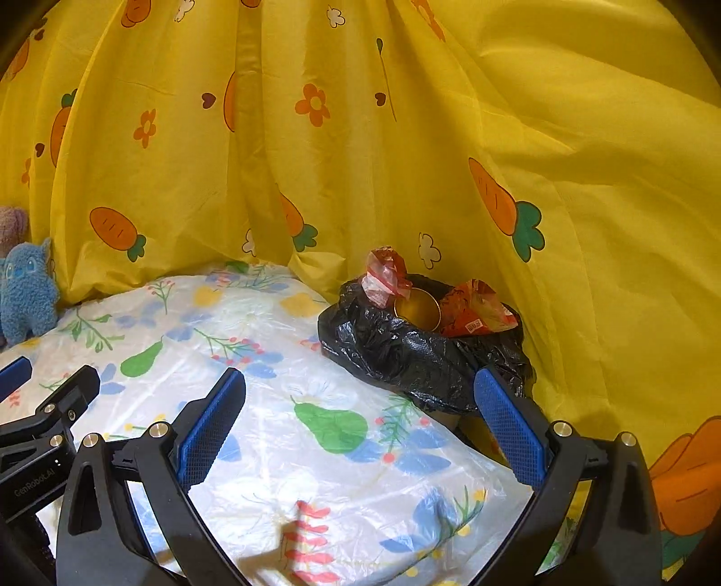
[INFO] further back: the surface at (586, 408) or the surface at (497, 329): the surface at (497, 329)
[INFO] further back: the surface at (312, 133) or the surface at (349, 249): the surface at (349, 249)
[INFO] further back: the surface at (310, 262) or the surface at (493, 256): the surface at (310, 262)
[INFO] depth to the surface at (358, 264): 569 millimeters
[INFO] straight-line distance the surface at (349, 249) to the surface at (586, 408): 488 millimeters
